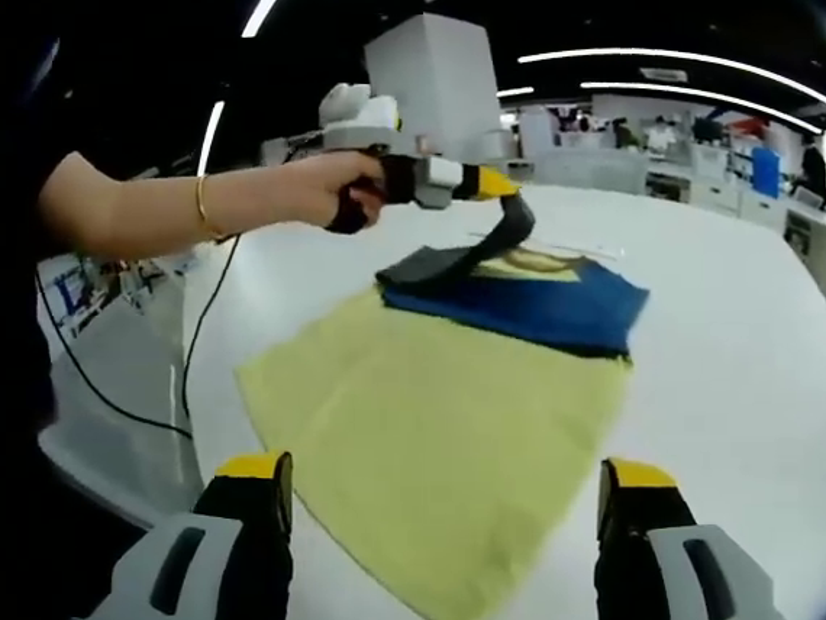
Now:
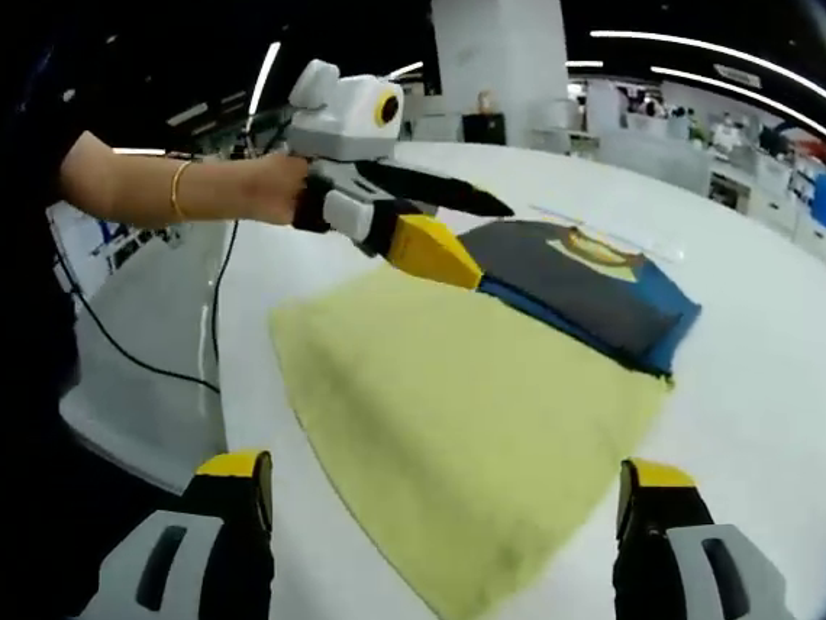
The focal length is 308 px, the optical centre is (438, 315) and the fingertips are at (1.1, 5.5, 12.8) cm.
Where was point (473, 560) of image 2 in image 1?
[460, 565]
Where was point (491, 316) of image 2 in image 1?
[445, 336]
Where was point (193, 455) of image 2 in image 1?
[169, 494]
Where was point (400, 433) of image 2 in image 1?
[370, 453]
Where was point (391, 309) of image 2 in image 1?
[348, 345]
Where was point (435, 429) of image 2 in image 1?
[403, 445]
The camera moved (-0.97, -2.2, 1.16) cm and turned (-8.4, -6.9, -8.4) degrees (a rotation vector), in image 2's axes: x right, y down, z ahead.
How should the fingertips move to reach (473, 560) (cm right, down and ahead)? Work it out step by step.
Match in image 1: (460, 565)
Lens distortion: too large to triangulate
Depth by eye ≈ 13.2 cm
Right of the camera ≈ 1.9 cm
Down from the camera ≈ 13.7 cm
From the fingertips = (right, down, depth) − fingertips = (1.9, 13.7, 13.2) − (1.1, 5.5, 12.8) = (0.8, 8.2, 0.4) cm
Between the fingers? no
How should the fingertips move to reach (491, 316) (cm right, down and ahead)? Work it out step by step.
Match in image 1: (445, 336)
Lens distortion: small
Corrected for the turn = (445, 336) rotated by (8.4, 6.9, 8.4) degrees = (482, 294)
Disparity in y = 294 − 316 = -22 px
Pixels from centre = 294 − 315 = -21 px
Depth = (focal length × move down − pixels from centre × move ahead) / disparity = (308 × (-2.2) − (-21) × 1.16) / (-22) = (-677.6 − (-24.36)) / (-22) = -653.24 / (-22) = 29.7 cm
Right of the camera = (x − centre x) × depth / focal length = (491 − 438) × 29.7 / 308 = 5.1 cm
Down from the camera = (y − centre y) × depth / focal length = (316 − 315) × 29.7 / 308 = 0.1 cm
From the fingertips = (right, down, depth) − fingertips = (5.1, 0.1, 29.7) − (1.1, 5.5, 12.8) = (4.0, -5.4, 16.9) cm
Between the fingers? no
